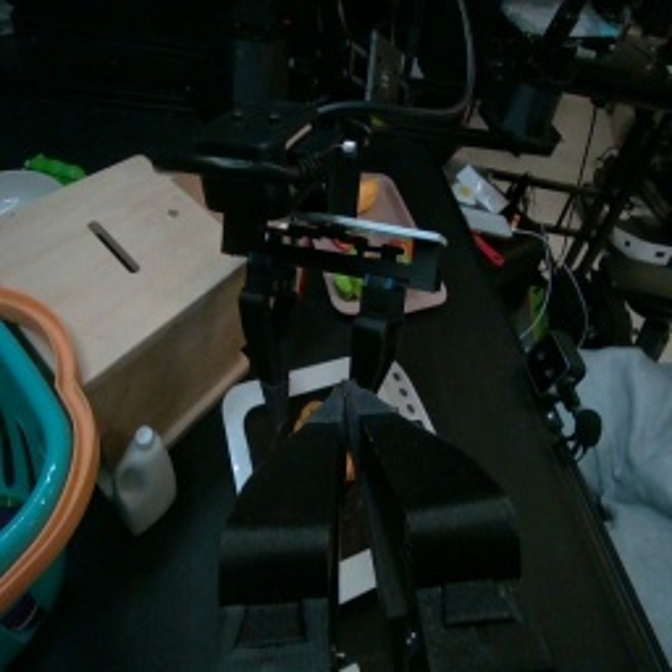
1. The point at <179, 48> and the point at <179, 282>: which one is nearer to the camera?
The point at <179, 282>
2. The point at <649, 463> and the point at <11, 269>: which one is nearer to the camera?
The point at <11, 269>
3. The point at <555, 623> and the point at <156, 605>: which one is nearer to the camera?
The point at <156, 605>
